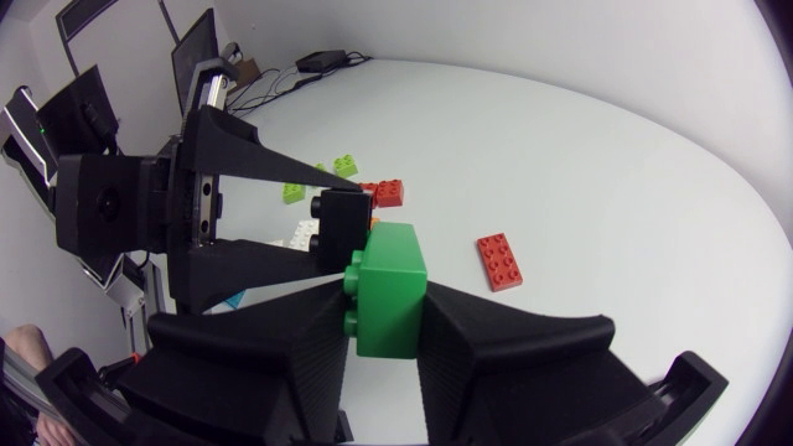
How big is the black brick near 341,229 along its longest side (cm)?
Answer:
3.2 cm
0.89 cm of clearance, enough for the black brick near 341,229?
A) No
B) Yes
Answer:
A
Work out whether the black brick near 341,229 or the green brick near 387,291 is the more distant one.
A) the black brick
B) the green brick
Answer:
A
